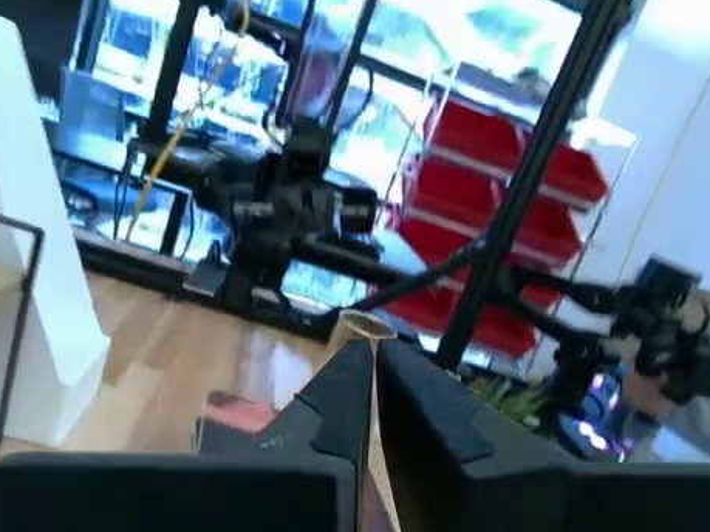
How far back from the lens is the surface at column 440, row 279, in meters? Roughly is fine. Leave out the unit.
0.86
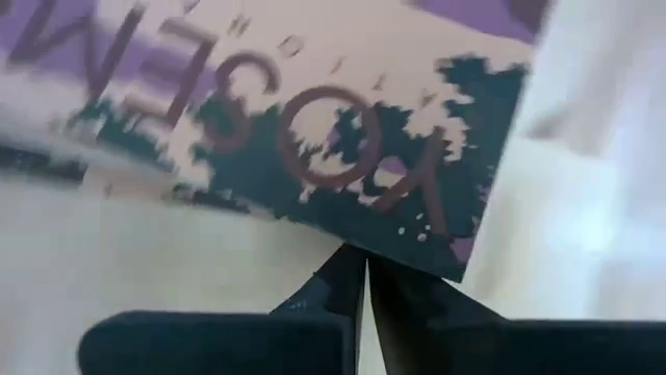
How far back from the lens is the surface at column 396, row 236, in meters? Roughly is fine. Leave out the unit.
0.07
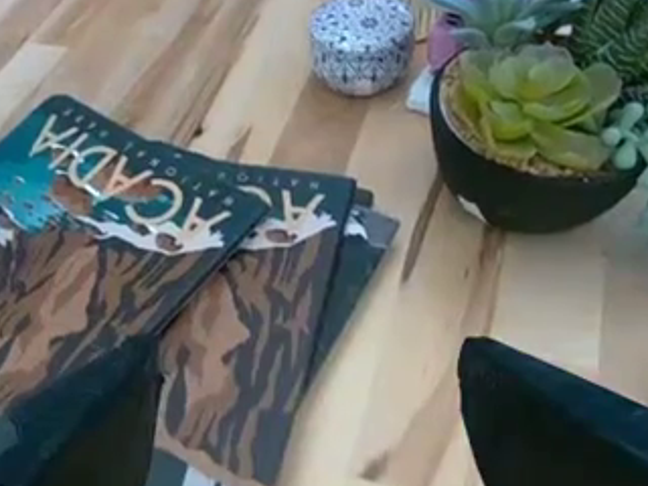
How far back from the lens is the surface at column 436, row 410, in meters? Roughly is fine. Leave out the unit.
0.29
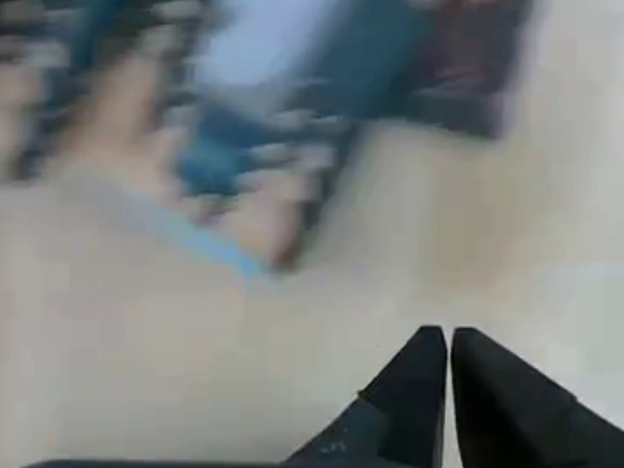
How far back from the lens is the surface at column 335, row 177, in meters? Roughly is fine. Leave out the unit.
0.13
